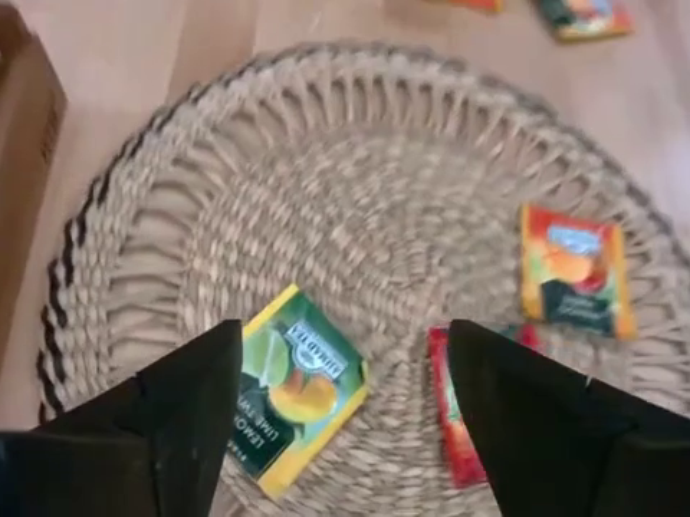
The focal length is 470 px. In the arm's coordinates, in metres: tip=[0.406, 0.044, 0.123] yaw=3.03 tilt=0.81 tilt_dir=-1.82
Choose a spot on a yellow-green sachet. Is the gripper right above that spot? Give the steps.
Yellow-green sachet: at (291, 381)
Going straight down, the gripper lands at: (291, 416)
Error right in the picture ~ -0.001 m
Error up in the picture ~ 0.016 m
Picture right, in the arm's axes = (cos(yaw), sin(yaw)) = (cos(3.03), sin(3.03)) = (-0.994, 0.111)
Picture up, in the arm's axes = (-sin(yaw), cos(yaw)) = (-0.111, -0.994)
Move = error right * picture right + error up * picture up = -0.001 * (-0.994, 0.111) + 0.016 * (-0.111, -0.994) = (-0.001, -0.016) m
Target = tip + move = (0.406, 0.044) + (-0.001, -0.016) = (0.405, 0.028) m
Length of the move = sqrt((-0.001)**2 + (-0.016)**2) = 0.016 m
Lined up (within 0.02 m)? 0.016 < 0.02, so yes
